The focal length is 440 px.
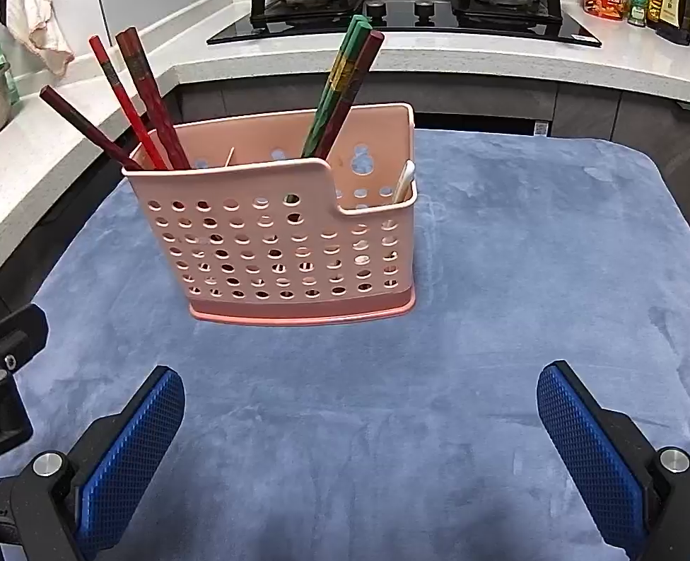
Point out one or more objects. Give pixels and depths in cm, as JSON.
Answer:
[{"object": "soft grey-blue plush mat", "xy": [500, 268], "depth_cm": 35.7}]

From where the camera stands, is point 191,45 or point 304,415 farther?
point 191,45

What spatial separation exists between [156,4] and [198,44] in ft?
0.623

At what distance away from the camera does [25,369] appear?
32.8 cm

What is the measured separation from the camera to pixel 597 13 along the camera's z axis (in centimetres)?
79.6

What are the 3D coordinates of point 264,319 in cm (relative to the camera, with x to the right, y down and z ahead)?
(-6.4, 3.1, 34.3)

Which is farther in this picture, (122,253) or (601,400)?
(122,253)

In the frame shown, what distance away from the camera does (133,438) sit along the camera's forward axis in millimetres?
84

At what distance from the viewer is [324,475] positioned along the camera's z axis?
25.8cm

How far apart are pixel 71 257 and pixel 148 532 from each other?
323 millimetres

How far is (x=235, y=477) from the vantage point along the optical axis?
26.0 cm

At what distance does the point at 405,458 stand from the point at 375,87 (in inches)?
23.62

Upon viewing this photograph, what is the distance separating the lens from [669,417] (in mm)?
240

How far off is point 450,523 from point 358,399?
10.5cm

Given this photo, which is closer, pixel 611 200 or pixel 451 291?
pixel 451 291

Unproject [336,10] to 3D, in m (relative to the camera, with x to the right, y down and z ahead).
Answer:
(-0.022, -0.564, 0.798)

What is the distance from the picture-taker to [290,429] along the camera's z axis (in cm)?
28.2

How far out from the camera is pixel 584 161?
0.452 meters
